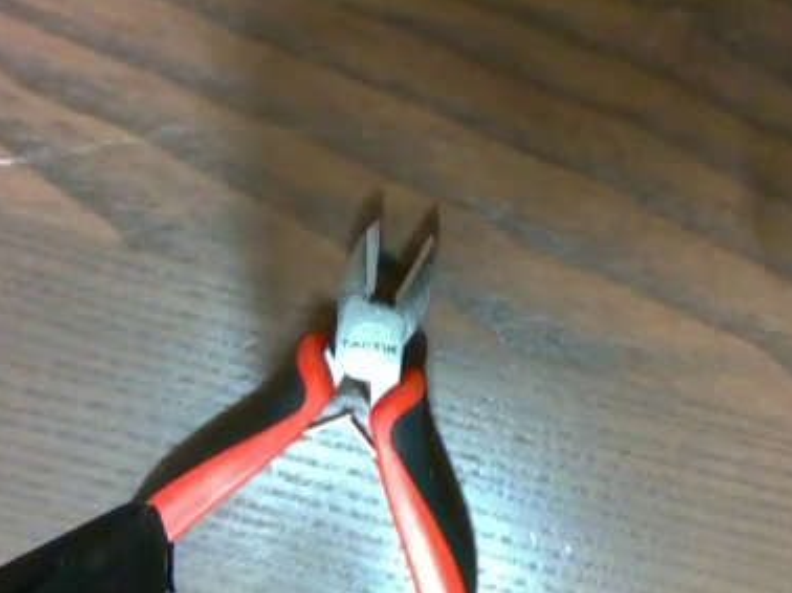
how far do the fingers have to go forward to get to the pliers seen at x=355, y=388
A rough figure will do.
5 cm
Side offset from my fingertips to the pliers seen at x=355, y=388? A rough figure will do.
left 3 cm
